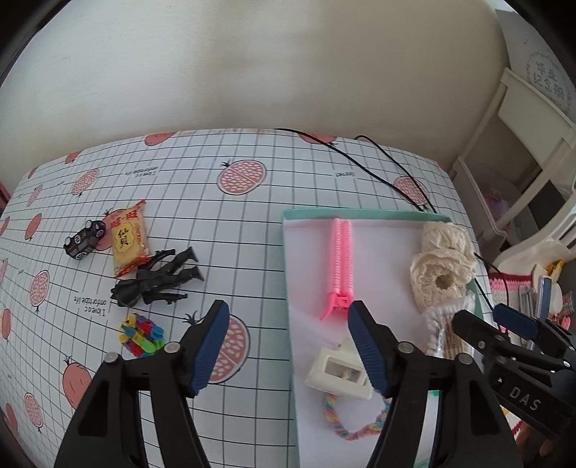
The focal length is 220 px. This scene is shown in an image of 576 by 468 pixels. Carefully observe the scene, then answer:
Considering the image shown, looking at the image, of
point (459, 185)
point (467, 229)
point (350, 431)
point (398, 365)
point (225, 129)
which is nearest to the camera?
point (398, 365)

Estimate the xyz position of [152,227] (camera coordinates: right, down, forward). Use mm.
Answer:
(-169, -25, 239)

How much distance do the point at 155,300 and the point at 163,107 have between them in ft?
1.347

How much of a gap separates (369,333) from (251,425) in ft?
0.513

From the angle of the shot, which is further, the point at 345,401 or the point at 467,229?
the point at 467,229

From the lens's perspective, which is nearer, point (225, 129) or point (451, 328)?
point (451, 328)

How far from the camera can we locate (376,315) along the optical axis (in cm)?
20.5

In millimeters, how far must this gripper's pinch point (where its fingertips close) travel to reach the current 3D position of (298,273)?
92

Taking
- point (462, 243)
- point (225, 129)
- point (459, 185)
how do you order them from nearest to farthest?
point (462, 243)
point (225, 129)
point (459, 185)

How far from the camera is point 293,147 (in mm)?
326

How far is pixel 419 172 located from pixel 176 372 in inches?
16.77

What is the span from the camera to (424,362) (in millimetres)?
63

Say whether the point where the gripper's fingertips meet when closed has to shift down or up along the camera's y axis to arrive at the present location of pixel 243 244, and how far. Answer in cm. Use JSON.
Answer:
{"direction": "up", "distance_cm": 3.8}

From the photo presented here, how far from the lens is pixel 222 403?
0.158 metres

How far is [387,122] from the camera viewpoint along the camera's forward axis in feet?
1.222

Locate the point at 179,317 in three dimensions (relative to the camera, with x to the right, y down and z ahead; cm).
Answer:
(-10.7, 6.9, 19.3)

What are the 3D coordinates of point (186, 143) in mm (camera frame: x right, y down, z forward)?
(-173, -178, 320)

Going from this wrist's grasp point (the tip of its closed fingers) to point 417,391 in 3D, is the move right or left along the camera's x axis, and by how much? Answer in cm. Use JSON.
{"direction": "right", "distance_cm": 4.1}

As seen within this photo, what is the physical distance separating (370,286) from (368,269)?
20 millimetres

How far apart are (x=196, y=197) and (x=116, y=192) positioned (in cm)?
15.2

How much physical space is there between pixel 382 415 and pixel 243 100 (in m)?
0.523

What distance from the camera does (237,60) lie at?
0.919ft

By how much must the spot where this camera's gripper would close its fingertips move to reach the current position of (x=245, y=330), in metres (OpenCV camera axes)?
(-0.039, 0.043, 0.064)

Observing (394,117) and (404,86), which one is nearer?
(404,86)

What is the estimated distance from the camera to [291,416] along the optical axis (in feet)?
0.517

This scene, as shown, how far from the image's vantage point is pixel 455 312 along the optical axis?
14.8 centimetres

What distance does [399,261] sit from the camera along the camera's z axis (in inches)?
9.29
